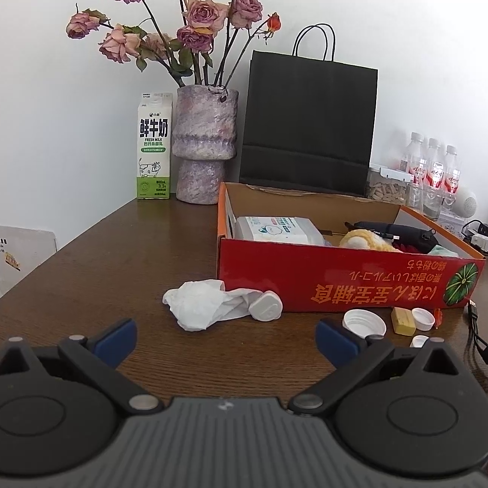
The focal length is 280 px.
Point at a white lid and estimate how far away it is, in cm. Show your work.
Pixel: (265, 307)
Endpoints: (254, 319), (279, 298)
Size in the image = sqrt((279 - 254)^2 + (319 - 298)^2) = 33 px
True size: about 2.9 cm
Depth = focal length * true size / size in the image = 280 * 2.9 / 33 = 24.6 cm
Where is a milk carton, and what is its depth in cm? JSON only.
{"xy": [153, 146], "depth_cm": 54.7}
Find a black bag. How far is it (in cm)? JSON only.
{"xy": [309, 120], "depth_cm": 48.3}
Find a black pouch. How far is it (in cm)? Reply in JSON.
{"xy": [394, 231], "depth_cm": 35.0}
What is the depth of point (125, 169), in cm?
67.5
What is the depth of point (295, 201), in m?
0.442
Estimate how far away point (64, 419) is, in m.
0.046
